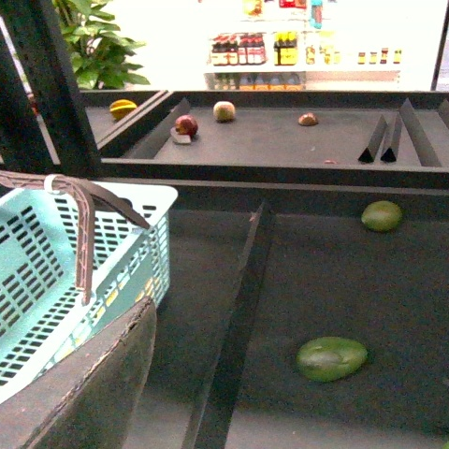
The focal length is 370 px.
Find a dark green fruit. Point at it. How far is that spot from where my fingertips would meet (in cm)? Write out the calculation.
Where the fingertips would meet: pixel (307, 312), depth ≈ 10.0 cm
Dark green fruit: pixel (326, 359), depth ≈ 51.2 cm
Ahead = object depth - fingertip depth = 51.2 - 10.0 = 41.2 cm
Right of the fingertips ≈ 5.9 cm
Down from the fingertips ≈ 15.7 cm
Distance = sqrt(ahead^2 + right^2 + down^2) = sqrt(41.2^2 + 5.9^2 + 15.7^2) = 44.5 cm
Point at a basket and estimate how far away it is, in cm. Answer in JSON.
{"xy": [36, 320], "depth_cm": 63.2}
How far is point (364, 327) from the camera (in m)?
0.603
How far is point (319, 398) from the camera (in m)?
0.502
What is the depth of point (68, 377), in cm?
6.9
